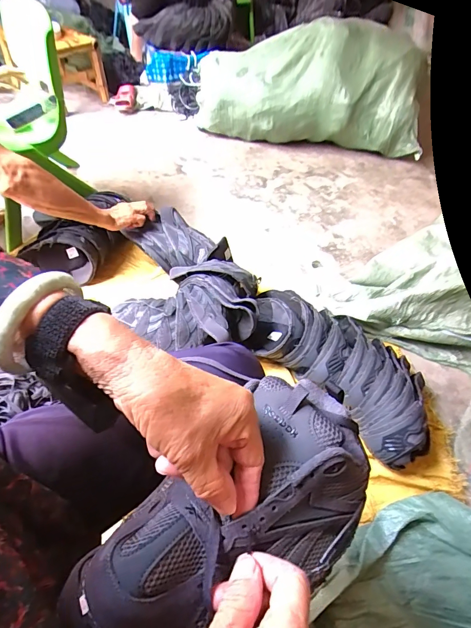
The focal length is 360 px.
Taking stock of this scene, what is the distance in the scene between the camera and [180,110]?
1.717 m

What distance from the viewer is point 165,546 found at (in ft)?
0.794

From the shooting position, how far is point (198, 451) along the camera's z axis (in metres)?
0.224

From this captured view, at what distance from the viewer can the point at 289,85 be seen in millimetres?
1391

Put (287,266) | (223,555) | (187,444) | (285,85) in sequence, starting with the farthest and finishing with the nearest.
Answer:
1. (285,85)
2. (287,266)
3. (223,555)
4. (187,444)

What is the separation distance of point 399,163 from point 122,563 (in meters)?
1.753

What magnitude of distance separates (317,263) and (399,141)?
848mm

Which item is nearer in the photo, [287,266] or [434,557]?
[434,557]

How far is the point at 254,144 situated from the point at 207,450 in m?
1.572

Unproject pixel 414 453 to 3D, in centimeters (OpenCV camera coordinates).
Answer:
(34.6, 27.0, 69.7)

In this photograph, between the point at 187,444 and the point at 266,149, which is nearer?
the point at 187,444

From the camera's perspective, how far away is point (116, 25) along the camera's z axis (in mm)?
2234

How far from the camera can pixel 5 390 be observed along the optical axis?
732 mm

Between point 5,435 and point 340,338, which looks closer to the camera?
point 5,435

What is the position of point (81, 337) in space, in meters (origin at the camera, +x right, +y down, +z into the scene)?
(-0.094, 0.015, 0.220)

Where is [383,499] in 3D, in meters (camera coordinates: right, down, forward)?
(0.293, 0.368, 0.715)

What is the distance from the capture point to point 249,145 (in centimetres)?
154.9

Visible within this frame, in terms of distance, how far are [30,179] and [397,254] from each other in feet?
3.058

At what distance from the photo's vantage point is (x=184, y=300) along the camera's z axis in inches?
31.82

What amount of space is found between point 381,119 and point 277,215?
2.008 ft

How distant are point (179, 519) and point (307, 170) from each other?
1474 millimetres

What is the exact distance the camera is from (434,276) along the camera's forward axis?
0.963 m

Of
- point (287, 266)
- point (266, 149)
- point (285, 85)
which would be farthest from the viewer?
point (266, 149)
